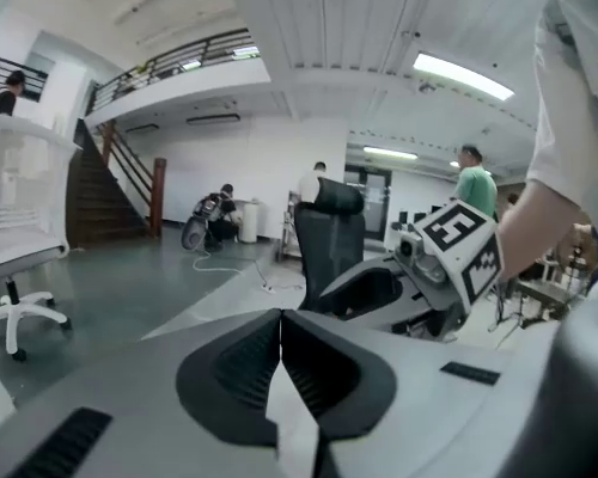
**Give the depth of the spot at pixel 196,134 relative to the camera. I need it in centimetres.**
290.9 cm

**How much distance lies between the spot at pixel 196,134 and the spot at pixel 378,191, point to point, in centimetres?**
496.0 cm

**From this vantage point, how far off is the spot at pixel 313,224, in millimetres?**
843 mm

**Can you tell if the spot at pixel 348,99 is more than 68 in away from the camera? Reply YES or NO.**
YES

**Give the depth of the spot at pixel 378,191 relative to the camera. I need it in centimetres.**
509.9 cm

